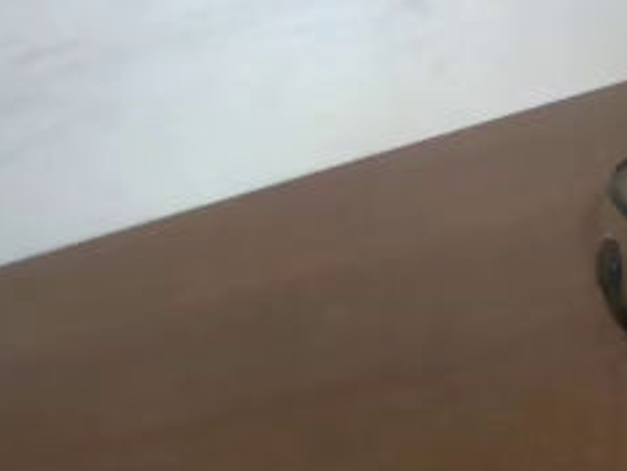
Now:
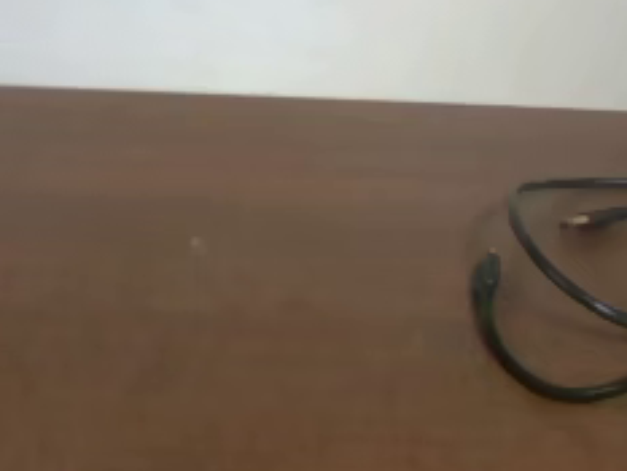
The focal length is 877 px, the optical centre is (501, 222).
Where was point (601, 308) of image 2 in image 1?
out of view
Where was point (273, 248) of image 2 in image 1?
[404, 297]
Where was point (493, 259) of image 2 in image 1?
[611, 244]
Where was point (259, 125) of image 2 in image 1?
[365, 186]
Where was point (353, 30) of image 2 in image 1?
[422, 69]
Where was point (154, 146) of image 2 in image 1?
[278, 236]
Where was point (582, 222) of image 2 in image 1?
out of view
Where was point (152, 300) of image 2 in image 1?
[309, 378]
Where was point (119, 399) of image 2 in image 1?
out of view
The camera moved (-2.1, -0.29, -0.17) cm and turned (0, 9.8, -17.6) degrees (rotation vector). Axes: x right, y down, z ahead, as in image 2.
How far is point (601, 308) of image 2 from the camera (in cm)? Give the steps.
Same point in image 1: out of view, so can't triangulate
Depth ≈ 41.4 cm
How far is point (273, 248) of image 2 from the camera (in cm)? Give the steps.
Same point in image 1: (404, 297)
Lens distortion: small
Corrected for the turn = (404, 297) rotated by (0, -9.8, 17.6) degrees = (231, 242)
Parallax in x = 231 - 273 = -42 px
Pixels from centre = 231 - 501 = -270 px
Depth = (focal length × move right - pixels from centre × move ahead) / parallax = (877 × (-2.1) - (-270) × (-0.17)) / (-42) = (-1841.7 - 45.9) / (-42) = -1887.6 / (-42) = 44.9 cm
